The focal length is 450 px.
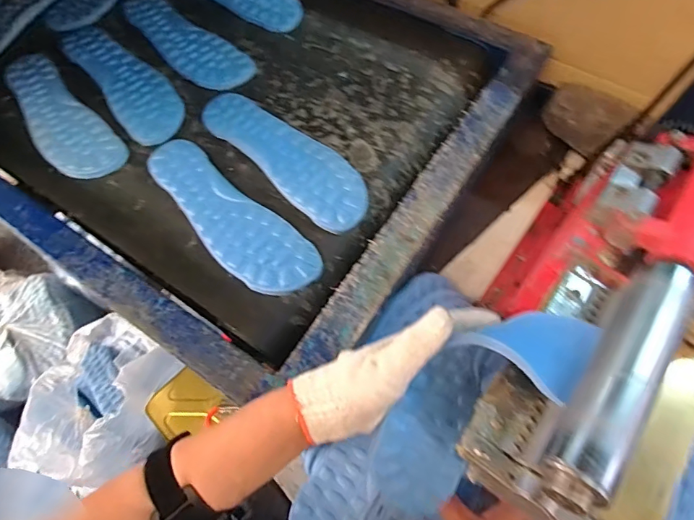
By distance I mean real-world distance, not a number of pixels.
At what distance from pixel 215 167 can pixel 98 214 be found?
0.469 ft

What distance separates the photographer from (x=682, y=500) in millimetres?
422

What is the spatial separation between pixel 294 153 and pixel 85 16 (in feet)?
1.36

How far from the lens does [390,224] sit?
19.08 inches

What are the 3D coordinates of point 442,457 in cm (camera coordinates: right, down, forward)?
(7.3, 15.3, 35.0)

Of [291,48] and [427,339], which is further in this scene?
[291,48]

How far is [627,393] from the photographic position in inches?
10.56

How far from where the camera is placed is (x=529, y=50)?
590 millimetres

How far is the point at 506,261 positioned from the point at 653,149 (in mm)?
224

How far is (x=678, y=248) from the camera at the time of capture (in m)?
0.32

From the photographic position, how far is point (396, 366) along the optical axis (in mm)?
298

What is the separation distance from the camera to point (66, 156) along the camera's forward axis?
51.8cm

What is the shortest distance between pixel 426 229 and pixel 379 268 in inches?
2.68

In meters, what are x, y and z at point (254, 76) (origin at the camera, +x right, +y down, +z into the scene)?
(-0.125, -0.246, 0.594)

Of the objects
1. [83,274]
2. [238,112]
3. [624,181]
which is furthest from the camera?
[238,112]

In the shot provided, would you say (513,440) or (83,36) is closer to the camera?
(513,440)

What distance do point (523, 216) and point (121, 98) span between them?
0.55m

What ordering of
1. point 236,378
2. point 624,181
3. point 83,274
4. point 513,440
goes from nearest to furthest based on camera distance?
point 513,440 < point 624,181 < point 236,378 < point 83,274

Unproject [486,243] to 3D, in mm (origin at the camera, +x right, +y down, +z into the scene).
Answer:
(182, -22, 599)

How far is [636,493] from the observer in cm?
29.2

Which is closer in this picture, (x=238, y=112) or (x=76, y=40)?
(x=238, y=112)

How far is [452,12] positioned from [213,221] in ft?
1.51

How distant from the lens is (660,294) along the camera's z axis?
300 mm
